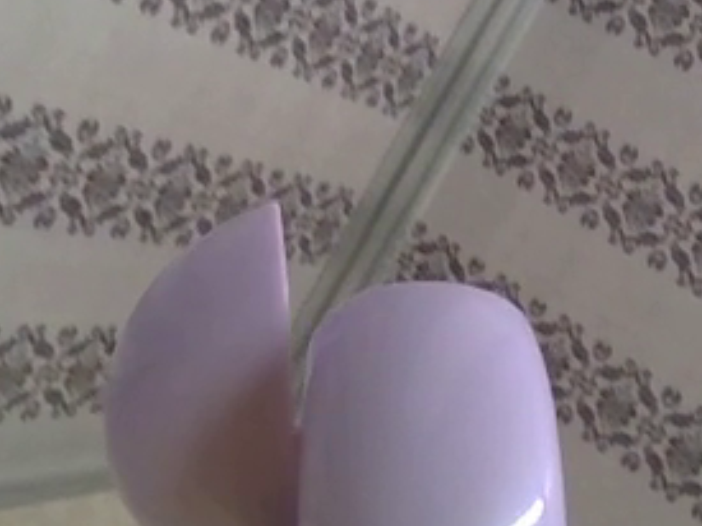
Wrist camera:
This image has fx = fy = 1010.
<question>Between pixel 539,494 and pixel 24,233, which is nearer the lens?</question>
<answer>pixel 539,494</answer>
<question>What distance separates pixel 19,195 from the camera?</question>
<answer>54.8 cm</answer>
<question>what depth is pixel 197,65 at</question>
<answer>59.6 cm</answer>
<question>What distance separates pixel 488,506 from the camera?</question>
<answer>7.0 cm</answer>
